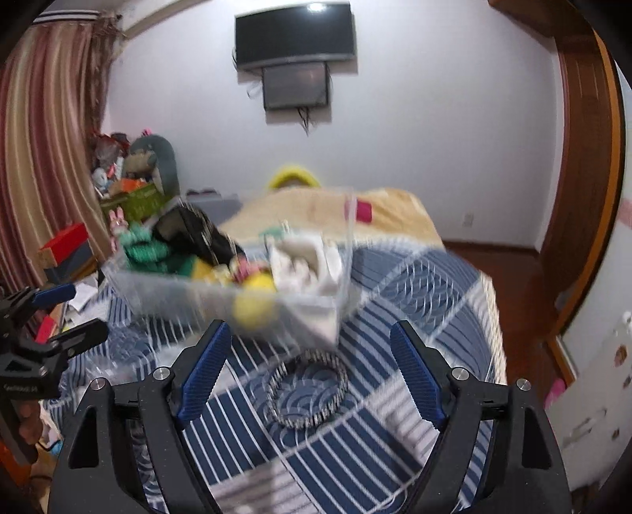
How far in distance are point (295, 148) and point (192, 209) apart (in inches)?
55.85

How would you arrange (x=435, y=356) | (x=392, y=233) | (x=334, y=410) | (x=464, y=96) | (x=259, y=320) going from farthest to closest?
(x=464, y=96) → (x=392, y=233) → (x=259, y=320) → (x=334, y=410) → (x=435, y=356)

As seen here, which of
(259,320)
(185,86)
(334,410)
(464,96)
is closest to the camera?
(334,410)

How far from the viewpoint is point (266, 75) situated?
3.734ft

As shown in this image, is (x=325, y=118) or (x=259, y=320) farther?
(x=325, y=118)

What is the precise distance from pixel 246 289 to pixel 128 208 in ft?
5.410

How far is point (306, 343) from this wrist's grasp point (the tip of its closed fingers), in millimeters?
72

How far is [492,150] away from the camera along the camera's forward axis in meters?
1.209

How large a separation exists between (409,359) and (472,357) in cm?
12.6

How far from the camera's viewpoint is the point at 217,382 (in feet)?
0.594

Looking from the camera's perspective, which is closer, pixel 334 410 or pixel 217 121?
pixel 334 410

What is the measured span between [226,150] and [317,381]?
5.514ft

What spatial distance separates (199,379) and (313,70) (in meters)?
1.546

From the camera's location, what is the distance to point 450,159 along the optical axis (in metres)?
1.323

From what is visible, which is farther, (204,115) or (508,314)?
(204,115)

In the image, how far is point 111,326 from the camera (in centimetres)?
23.3

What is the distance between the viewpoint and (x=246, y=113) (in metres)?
1.346

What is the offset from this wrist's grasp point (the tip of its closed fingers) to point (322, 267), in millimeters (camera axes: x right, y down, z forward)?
(10, -33, 65)

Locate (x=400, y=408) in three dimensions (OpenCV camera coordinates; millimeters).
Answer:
(68, 107, 148)

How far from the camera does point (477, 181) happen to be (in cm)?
135.7

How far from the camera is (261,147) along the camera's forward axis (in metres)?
1.469

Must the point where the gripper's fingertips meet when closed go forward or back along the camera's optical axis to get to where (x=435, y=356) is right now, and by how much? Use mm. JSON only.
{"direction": "back", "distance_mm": 48}

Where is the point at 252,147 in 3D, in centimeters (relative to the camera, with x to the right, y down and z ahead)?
(-37.1, -76.8, 147.2)

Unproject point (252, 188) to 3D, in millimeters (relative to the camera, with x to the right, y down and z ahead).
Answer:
(-398, -520, 1638)

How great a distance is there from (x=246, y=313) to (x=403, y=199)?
2.522ft

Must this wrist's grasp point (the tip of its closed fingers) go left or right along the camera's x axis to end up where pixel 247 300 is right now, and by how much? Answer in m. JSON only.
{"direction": "left", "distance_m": 0.044}

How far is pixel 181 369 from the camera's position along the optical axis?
73mm
